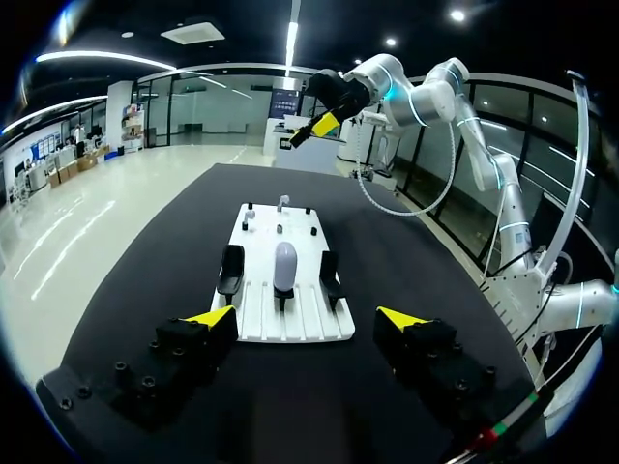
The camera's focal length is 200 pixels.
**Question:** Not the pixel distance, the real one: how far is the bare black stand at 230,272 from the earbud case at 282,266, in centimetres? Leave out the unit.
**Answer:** 6.5

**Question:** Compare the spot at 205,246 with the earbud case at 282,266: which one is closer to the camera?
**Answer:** earbud case at 282,266

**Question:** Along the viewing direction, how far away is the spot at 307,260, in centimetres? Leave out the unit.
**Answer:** 29.8

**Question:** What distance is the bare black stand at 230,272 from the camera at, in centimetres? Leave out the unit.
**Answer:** 21.7

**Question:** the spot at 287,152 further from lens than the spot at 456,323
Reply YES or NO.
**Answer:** YES

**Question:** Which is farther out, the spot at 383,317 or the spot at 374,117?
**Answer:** spot at 374,117

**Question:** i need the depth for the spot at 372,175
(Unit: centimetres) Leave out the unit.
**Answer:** 278.7

